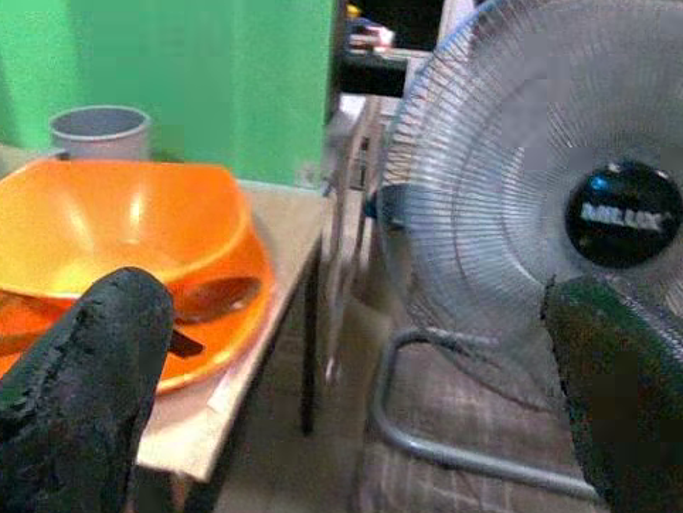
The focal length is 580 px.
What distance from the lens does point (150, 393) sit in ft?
0.292

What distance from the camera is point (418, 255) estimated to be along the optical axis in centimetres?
56.2

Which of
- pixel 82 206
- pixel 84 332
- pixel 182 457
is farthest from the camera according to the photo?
pixel 82 206

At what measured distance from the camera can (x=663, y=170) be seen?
45.7 cm

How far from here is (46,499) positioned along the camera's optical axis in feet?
0.198

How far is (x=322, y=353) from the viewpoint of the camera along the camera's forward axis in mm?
976

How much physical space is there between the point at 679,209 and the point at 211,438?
1.296ft

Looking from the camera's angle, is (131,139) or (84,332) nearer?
(84,332)

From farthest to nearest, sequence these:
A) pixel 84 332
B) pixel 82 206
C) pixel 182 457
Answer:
pixel 82 206 > pixel 182 457 > pixel 84 332

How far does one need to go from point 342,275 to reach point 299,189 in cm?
50.6

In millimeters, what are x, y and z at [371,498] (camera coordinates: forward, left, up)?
(609, -32, -258)

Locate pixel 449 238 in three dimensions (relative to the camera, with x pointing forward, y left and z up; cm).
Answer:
(54.3, -10.2, 1.7)

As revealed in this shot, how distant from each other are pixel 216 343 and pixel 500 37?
0.352 metres

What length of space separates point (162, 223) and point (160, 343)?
0.349 meters

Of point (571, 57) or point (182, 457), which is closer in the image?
point (182, 457)

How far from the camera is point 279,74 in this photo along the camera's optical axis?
505 mm

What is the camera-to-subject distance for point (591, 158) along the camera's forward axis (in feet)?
1.541

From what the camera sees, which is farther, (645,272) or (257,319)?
(645,272)

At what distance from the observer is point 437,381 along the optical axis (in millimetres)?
691

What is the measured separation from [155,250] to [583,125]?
13.93 inches

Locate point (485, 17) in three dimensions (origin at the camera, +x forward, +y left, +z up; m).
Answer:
(0.497, -0.124, 0.207)

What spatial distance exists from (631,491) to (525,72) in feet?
1.499

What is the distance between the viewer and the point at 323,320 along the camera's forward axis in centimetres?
93.7
